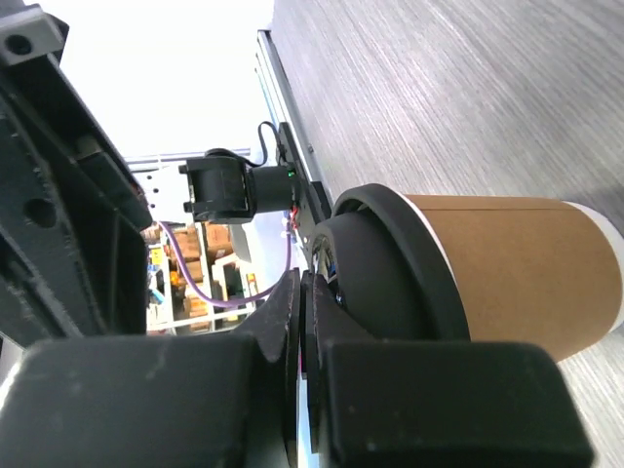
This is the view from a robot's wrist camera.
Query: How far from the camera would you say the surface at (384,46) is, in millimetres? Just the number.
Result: 281
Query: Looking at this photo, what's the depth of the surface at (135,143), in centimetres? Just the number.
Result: 77.6
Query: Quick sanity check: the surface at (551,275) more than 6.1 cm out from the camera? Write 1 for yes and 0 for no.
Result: 1
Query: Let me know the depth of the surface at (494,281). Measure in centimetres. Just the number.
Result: 11.3
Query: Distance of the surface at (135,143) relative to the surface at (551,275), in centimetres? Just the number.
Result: 81.4
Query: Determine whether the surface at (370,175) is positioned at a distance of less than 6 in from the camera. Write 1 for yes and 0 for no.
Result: 0
